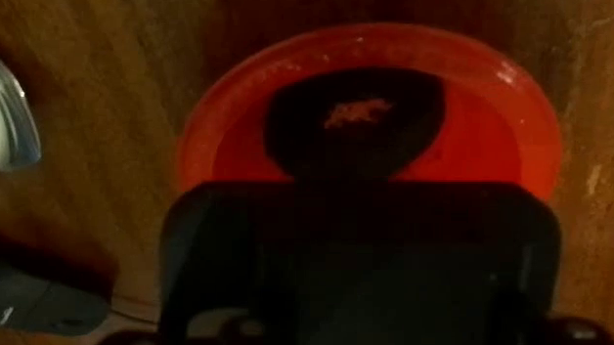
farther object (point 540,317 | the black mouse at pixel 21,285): black mouse at pixel 21,285
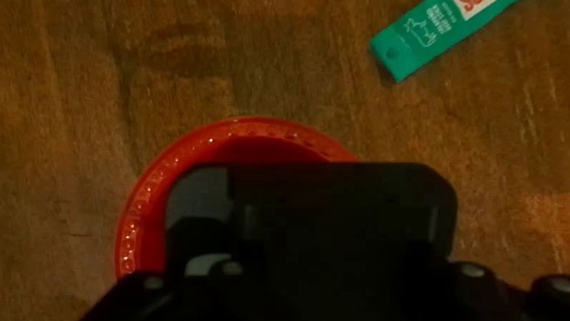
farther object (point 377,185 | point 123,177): point 123,177
